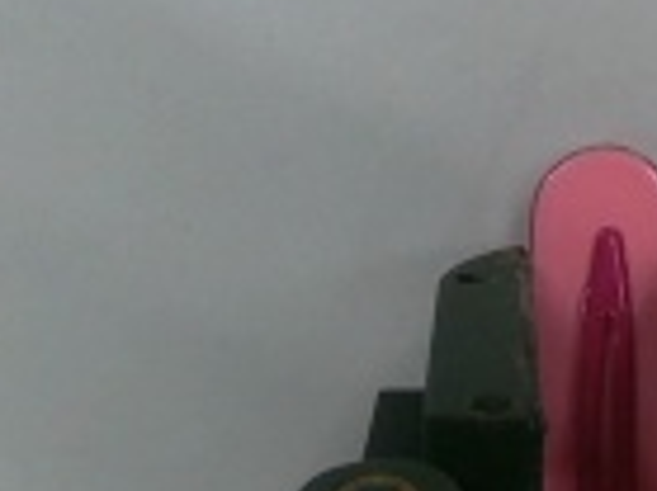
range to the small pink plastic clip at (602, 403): 0.087 metres
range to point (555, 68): 0.107 metres
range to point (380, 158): 0.111 metres
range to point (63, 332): 0.119 metres
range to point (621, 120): 0.106 metres
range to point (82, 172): 0.117 metres
